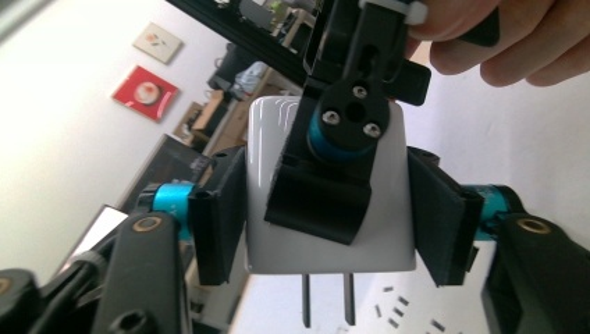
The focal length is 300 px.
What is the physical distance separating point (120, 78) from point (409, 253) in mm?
3388

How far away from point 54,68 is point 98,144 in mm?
776

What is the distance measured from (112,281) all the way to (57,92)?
339.6cm

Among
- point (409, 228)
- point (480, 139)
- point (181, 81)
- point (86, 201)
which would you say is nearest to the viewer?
point (409, 228)

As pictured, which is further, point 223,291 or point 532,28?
point 223,291

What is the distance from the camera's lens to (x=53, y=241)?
2433mm

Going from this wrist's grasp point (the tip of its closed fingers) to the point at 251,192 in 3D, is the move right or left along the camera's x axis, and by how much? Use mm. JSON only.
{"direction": "left", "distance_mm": 23}

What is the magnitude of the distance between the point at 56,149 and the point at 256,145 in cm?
320.1

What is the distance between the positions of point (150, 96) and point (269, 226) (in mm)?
3276

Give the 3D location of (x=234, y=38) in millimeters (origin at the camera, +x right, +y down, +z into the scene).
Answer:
(-260, -550, 1287)

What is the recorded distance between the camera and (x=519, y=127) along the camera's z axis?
190 mm

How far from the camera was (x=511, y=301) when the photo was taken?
63 millimetres

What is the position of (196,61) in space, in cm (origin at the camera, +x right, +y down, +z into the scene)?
(-104.6, -111.8, 320.3)

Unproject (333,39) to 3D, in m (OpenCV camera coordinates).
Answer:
(0.012, -0.041, 0.096)

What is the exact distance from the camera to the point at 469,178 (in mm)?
204

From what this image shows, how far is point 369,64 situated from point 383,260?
0.058 meters

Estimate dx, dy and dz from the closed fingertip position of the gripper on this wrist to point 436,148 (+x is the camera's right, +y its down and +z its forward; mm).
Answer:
(107, -23, 136)

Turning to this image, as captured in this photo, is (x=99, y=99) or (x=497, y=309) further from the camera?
(x=99, y=99)

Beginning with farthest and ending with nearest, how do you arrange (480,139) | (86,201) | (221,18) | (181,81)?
(181,81), (86,201), (221,18), (480,139)

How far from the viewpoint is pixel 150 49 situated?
9.982 feet

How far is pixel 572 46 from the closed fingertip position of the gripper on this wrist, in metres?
0.113

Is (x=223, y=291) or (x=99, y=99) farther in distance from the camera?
(x=99, y=99)

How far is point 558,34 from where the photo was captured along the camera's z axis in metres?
0.112

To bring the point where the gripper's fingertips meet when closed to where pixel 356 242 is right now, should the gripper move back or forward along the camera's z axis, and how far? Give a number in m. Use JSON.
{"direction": "back", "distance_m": 0.028}

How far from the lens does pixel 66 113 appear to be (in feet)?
8.677

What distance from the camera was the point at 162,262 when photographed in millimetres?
56

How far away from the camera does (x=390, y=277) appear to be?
18.0 cm
